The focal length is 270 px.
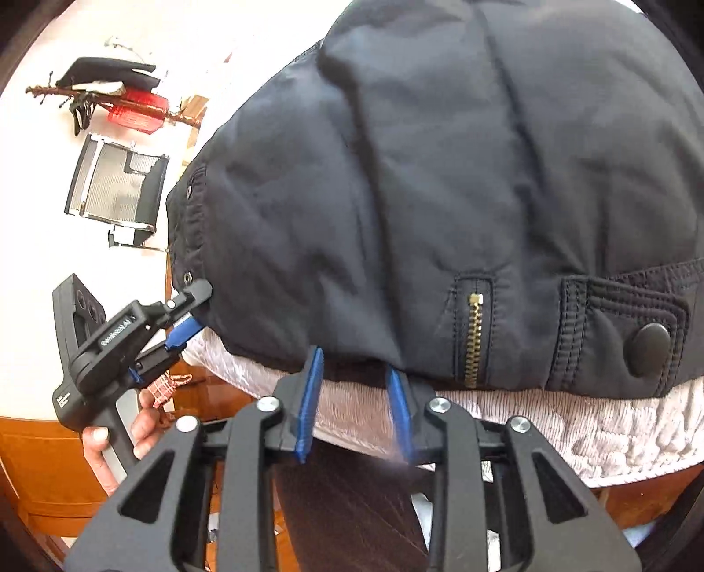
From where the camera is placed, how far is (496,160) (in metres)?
0.09

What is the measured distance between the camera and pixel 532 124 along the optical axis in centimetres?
7.7

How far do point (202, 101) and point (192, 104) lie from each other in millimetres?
79

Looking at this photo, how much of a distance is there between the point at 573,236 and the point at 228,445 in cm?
13.7

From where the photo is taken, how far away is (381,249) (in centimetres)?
11.9

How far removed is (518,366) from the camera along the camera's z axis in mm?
89

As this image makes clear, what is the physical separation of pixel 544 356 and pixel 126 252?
1985 millimetres

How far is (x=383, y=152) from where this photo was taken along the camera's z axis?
0.11 metres

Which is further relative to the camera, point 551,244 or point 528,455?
point 551,244

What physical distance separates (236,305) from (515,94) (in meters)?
0.21

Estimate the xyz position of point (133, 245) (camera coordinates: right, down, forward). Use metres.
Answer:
(-1.366, -0.281, 1.264)

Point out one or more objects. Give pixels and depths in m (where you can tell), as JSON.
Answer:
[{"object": "pants", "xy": [440, 197], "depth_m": 0.101}, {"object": "coat rack", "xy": [110, 101]}, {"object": "chair", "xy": [115, 188]}, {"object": "brass zipper", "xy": [472, 338], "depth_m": 0.097}]

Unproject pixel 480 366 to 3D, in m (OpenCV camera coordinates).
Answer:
(0.050, 0.030, 0.096)

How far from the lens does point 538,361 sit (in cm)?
8.5

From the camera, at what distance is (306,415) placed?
0.260 feet

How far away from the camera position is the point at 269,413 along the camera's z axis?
2.93 inches

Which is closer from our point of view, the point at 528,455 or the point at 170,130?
the point at 528,455

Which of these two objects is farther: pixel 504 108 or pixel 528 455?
pixel 504 108
